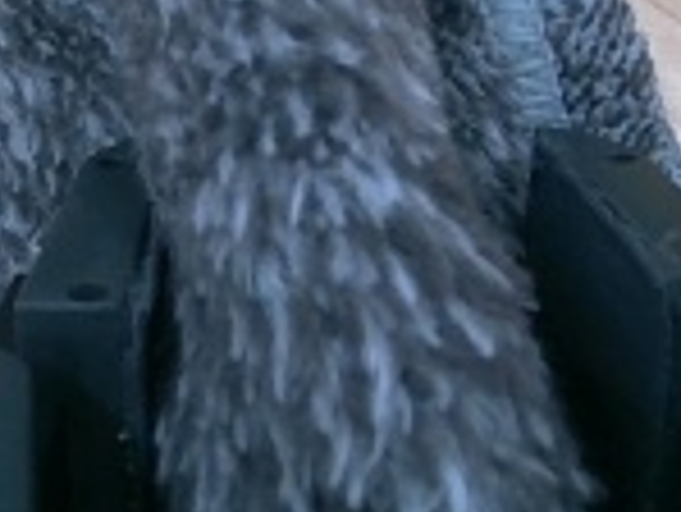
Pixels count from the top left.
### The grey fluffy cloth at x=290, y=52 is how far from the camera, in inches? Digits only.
2.9

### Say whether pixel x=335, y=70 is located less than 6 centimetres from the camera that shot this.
no

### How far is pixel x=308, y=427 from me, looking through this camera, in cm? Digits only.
6.3

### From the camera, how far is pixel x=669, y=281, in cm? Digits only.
7.0

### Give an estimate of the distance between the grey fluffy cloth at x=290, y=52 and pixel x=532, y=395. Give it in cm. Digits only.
3.0

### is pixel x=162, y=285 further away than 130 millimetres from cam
no

